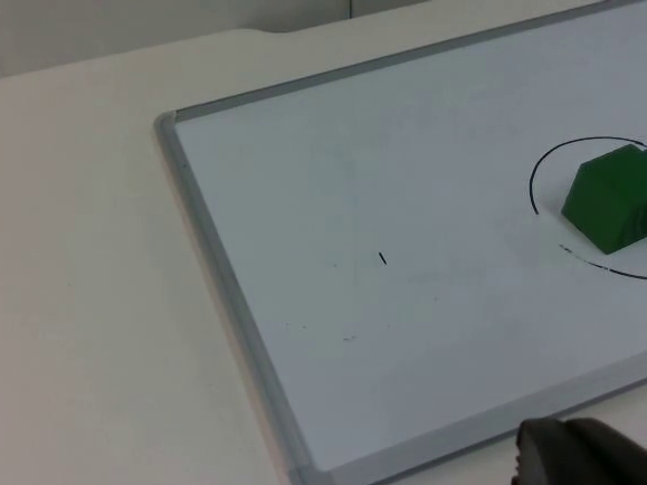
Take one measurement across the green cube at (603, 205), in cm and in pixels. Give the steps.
Actual span ~ 7.0 cm
Opposite edges: (603, 154), (603, 253)
Apparent span = 253 - 154 = 99 px
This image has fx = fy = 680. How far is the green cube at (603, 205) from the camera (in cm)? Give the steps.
Distance from the camera = focal length * actual span / apparent span = 680 * 7.0 / 99 = 48.1 cm
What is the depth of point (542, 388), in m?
0.431
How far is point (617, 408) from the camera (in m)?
0.422
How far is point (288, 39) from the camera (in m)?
0.714
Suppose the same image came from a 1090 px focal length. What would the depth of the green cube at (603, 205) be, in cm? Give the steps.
Distance from the camera = focal length * actual span / apparent span = 1090 * 7.0 / 99 = 77.1 cm
